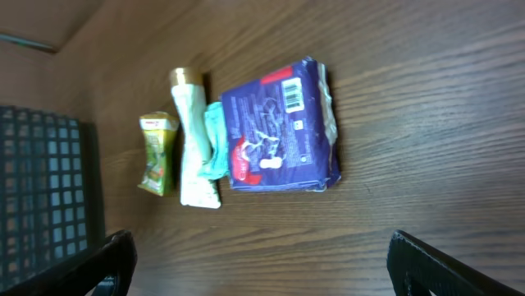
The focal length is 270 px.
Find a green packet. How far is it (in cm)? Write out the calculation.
Pixel: (159, 123)
Endpoints: (152, 191), (160, 112)
Size in pixels = √((160 − 152)² + (191 − 112)²) = 79 px
Actual size ≈ 13.1 cm
Depth = focal length × actual size / size in pixels = 270 × 13.1 / 79 = 44.8 cm
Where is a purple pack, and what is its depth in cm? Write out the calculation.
Pixel: (281, 127)
Endpoints: (274, 73), (287, 189)
Size in pixels = √((287 − 274)² + (189 − 73)²) = 117 px
Actual size ≈ 12.2 cm
Depth = focal length × actual size / size in pixels = 270 × 12.2 / 117 = 28.2 cm
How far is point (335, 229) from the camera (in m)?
0.302
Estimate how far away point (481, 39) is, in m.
0.228
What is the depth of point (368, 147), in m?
0.282
